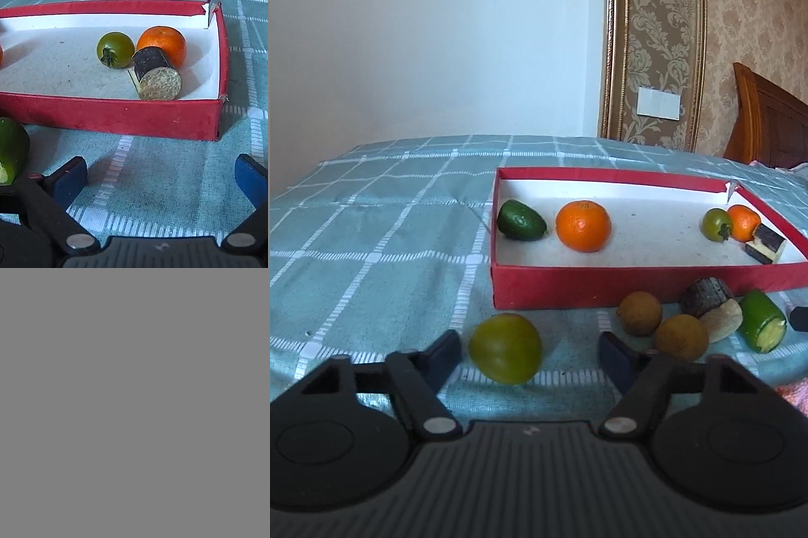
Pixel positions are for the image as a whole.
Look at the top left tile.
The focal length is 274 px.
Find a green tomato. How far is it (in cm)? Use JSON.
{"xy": [115, 49], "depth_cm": 23.7}
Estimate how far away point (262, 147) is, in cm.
17.5
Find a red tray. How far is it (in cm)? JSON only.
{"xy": [106, 113], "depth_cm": 17.1}
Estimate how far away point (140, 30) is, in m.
0.318
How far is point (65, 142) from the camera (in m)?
0.181
